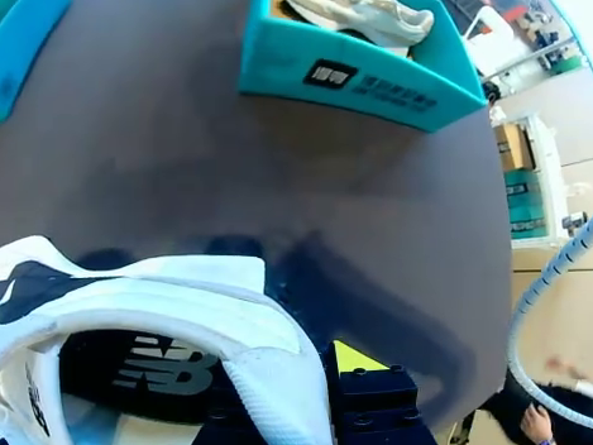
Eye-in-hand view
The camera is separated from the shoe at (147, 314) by 70mm.
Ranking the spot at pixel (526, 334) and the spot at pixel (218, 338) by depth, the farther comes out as the spot at pixel (526, 334).
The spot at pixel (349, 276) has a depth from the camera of 354mm.
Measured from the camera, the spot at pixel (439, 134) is 466mm away.
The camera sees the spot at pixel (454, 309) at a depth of 422mm.
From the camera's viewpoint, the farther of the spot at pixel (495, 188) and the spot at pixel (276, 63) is the spot at pixel (495, 188).
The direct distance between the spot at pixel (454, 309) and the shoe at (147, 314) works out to 512mm.
